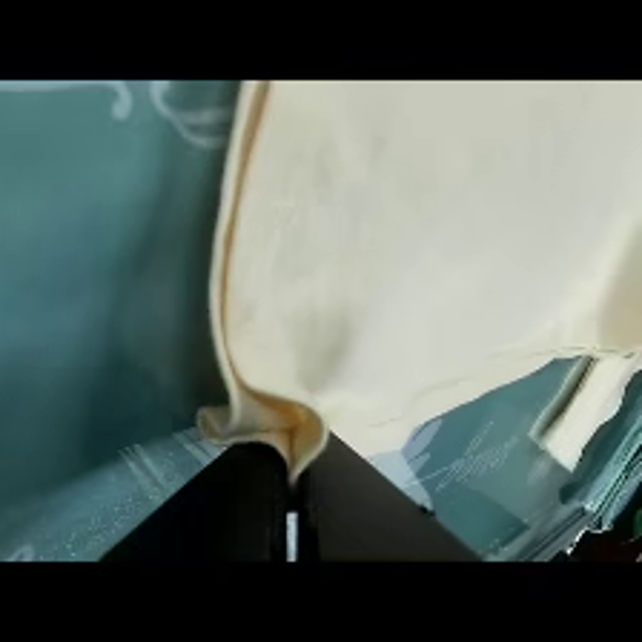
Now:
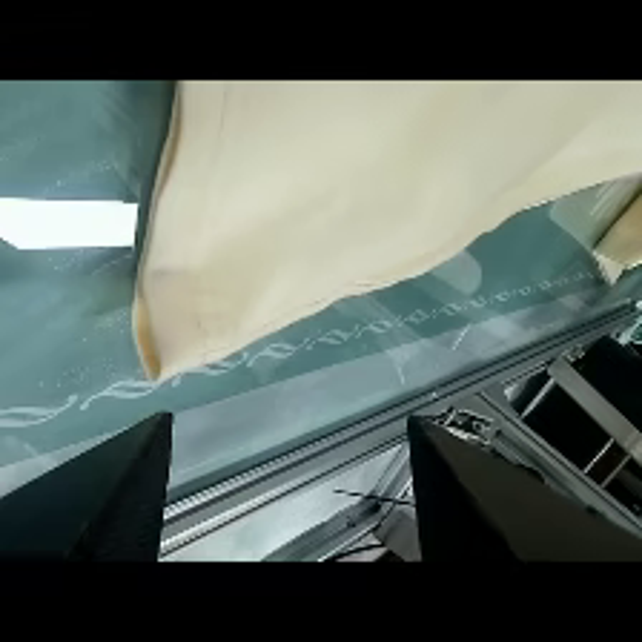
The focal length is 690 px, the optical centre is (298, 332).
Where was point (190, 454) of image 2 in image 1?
out of view
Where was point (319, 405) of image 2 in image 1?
out of view
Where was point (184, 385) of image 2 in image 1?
out of view
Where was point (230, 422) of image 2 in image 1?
out of view
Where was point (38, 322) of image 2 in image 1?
out of view
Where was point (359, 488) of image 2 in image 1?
out of view
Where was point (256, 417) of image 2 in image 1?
out of view
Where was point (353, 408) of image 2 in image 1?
out of view
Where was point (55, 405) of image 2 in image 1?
out of view
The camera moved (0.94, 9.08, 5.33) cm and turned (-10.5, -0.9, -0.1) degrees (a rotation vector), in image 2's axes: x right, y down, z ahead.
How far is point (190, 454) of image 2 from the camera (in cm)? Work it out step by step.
Match in image 1: out of view, so can't triangulate
Estimated depth ~ 26.8 cm
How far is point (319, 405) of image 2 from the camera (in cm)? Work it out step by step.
Match in image 1: out of view, so can't triangulate
Estimated depth ~ 32.8 cm
